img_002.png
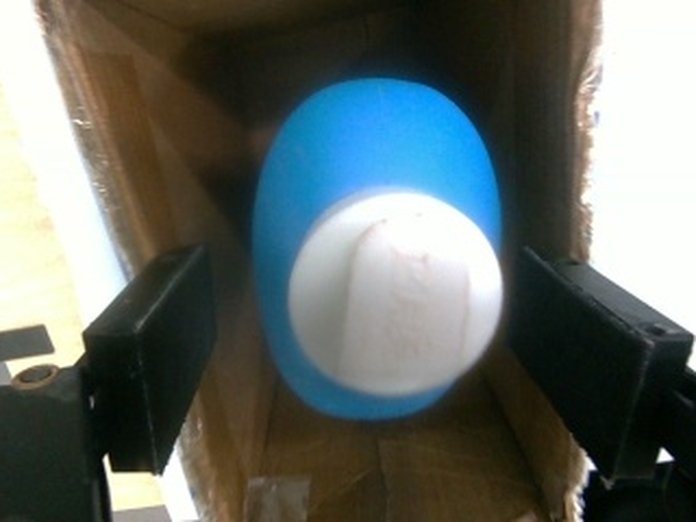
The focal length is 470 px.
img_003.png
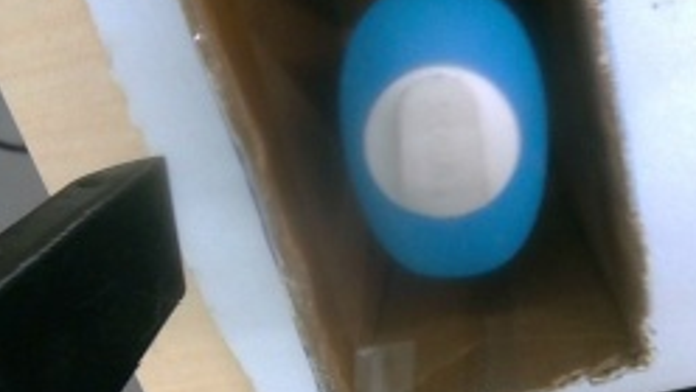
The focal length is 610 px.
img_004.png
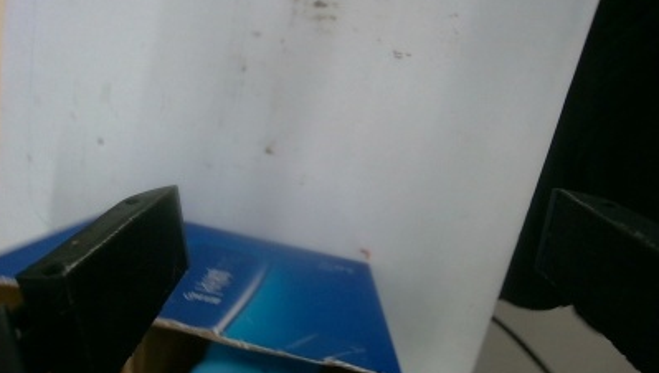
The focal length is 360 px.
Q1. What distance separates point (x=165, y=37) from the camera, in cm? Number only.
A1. 30.9

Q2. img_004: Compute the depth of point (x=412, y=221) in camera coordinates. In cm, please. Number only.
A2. 34.5

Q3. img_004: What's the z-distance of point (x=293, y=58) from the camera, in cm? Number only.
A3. 31.5

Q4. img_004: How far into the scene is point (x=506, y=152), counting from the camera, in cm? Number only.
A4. 33.6

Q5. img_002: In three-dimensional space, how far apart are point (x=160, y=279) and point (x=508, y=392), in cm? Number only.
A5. 12.7

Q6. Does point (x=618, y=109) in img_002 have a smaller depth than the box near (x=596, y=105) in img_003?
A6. No.

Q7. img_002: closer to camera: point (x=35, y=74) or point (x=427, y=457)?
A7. point (x=427, y=457)

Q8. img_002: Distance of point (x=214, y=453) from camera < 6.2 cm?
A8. No.

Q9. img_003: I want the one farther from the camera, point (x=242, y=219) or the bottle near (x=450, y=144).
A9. point (x=242, y=219)

